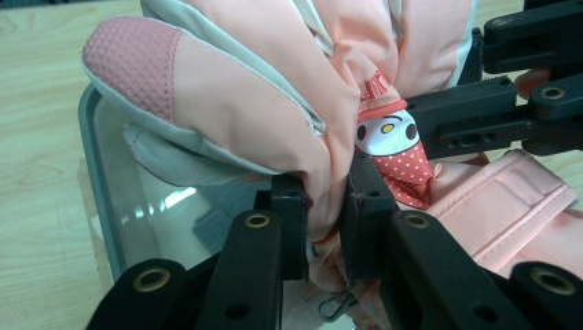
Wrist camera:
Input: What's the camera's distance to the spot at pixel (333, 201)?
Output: 3.4 in or so.
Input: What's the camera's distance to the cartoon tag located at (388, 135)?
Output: 3.6 in or so.
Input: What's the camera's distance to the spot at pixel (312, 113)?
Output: 3.0 in or so.
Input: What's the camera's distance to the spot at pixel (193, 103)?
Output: 2.5 in or so.
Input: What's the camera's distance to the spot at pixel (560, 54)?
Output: 4.5 in or so.
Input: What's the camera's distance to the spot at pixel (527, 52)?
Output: 4.7 in or so.
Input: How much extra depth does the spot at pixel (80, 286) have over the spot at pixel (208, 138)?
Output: 6.1 in, approximately.
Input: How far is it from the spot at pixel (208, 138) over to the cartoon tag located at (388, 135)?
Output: That's roughly 2.1 in.
